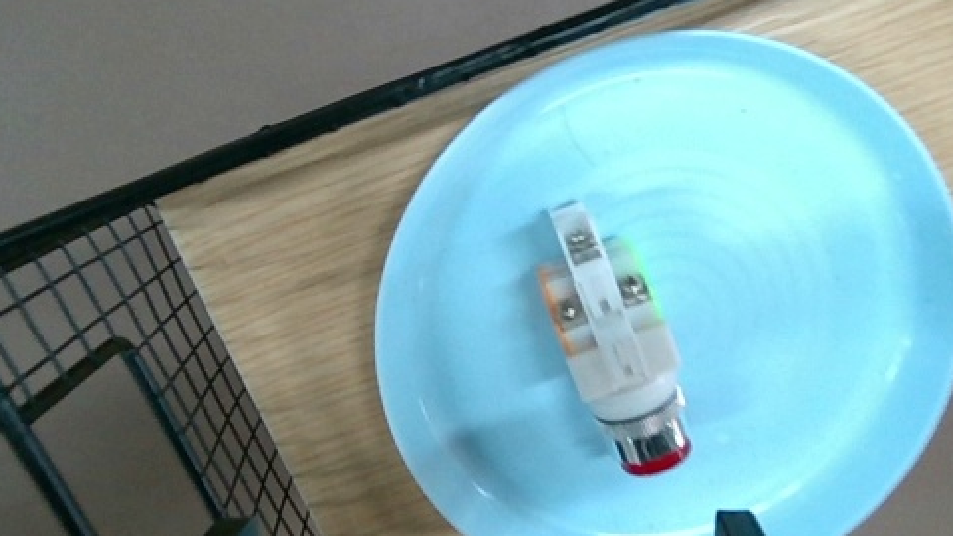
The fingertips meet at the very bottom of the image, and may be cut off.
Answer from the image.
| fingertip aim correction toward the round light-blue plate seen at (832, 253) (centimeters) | 10.7 right, 5.0 up |
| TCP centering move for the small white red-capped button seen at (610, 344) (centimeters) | 3.0 right, 2.9 up |
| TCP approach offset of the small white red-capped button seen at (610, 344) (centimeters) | 5.3 |
